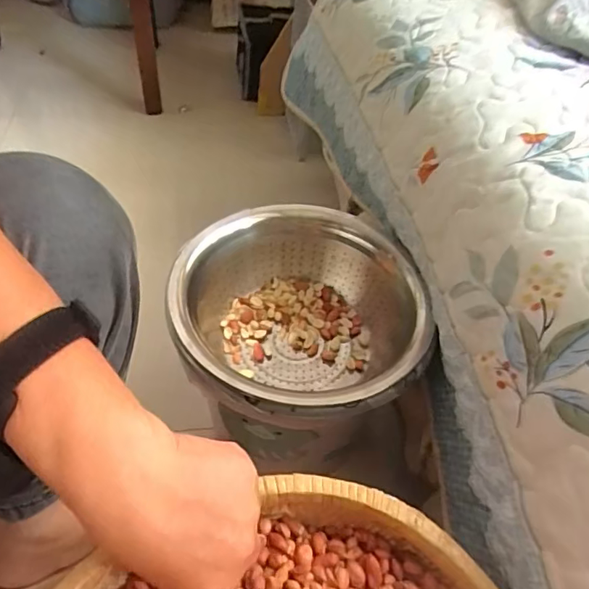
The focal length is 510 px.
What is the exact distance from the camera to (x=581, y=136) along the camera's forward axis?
0.410 m

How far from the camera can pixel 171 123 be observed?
4.024ft

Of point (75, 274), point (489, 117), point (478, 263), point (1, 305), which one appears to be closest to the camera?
point (1, 305)

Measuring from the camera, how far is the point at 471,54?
52.8 cm

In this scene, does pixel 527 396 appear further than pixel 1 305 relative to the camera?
Yes

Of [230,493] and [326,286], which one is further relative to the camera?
[326,286]

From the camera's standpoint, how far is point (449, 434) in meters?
0.468

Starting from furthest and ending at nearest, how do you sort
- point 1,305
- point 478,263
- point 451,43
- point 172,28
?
point 172,28, point 451,43, point 478,263, point 1,305

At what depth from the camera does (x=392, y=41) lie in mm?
600

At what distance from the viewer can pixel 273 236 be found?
59.8 centimetres

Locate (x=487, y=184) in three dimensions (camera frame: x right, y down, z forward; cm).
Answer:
(15.7, -8.9, 41.5)

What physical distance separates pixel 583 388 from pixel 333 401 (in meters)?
0.191

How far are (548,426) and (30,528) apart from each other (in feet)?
1.496

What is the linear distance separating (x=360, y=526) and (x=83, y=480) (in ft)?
0.682

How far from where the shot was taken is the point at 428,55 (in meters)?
0.540

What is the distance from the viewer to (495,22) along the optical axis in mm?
569

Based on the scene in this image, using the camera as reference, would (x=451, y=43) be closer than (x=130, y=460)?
No

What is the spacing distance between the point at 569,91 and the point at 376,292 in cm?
26.9

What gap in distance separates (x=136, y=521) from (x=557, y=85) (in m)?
0.490

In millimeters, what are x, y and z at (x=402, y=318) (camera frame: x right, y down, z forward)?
(118, 26, 557)

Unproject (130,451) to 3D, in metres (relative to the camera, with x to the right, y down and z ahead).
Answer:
(-0.081, 0.077, 0.252)

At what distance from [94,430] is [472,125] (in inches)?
15.49

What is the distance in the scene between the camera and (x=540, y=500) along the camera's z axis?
32.6cm
